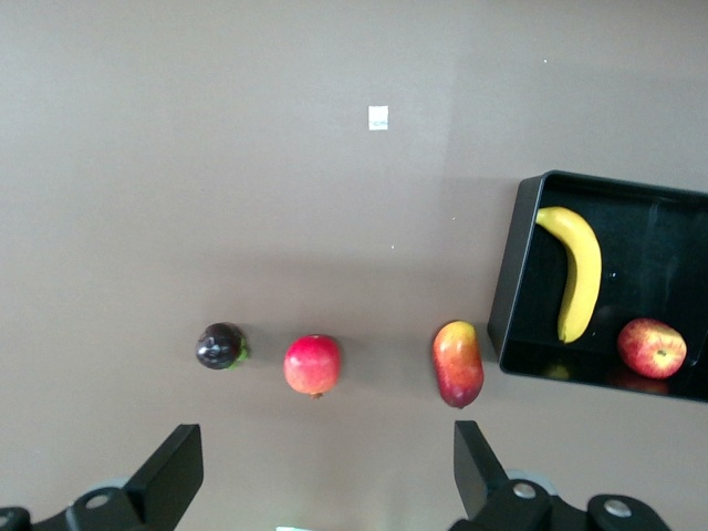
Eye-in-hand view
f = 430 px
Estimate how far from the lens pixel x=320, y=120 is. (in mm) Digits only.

548

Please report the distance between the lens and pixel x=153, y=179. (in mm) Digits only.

576

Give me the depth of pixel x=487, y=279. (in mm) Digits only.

590

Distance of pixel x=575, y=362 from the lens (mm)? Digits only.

560

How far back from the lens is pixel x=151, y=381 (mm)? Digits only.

647

